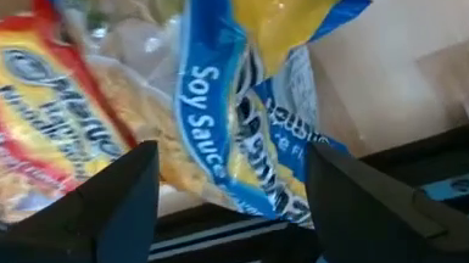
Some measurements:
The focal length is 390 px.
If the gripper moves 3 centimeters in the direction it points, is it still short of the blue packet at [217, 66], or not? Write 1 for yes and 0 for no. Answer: 0
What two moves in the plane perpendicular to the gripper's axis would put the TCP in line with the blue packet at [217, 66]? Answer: left 0.5 centimeters, then up 2.2 centimeters
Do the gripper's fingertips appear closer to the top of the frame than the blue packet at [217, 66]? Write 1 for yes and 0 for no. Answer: 0
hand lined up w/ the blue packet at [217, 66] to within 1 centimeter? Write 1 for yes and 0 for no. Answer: 0
